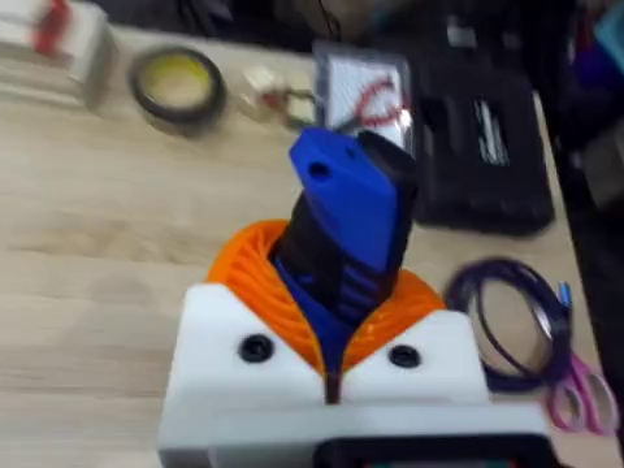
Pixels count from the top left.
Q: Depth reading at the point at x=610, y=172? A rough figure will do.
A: It's about 1660 mm away.
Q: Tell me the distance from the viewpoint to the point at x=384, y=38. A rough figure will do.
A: About 1869 mm from the camera.
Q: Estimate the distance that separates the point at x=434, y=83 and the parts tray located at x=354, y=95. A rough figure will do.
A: Around 108 mm, point to point.
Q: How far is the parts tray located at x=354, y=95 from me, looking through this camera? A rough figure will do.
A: The depth is 607 mm.
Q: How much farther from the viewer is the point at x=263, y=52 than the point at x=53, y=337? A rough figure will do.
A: Estimated 183 mm.
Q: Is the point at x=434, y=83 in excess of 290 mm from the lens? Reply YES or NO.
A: YES
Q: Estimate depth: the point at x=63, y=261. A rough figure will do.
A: 496 mm from the camera.
